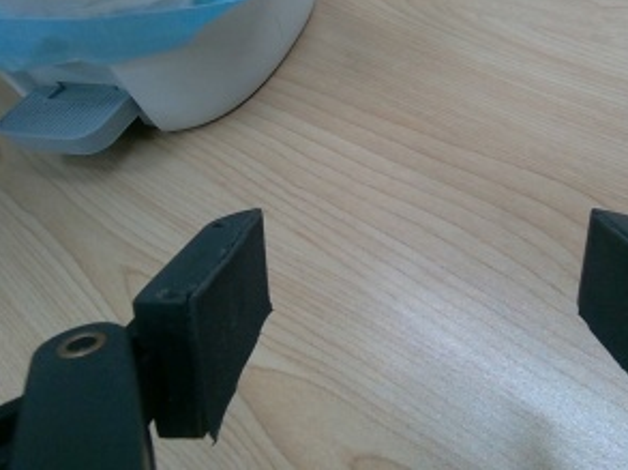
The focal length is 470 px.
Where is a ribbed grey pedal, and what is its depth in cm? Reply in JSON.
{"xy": [69, 119], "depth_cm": 23.1}
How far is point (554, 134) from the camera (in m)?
0.211
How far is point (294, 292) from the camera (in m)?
0.182
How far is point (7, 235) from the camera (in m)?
0.227
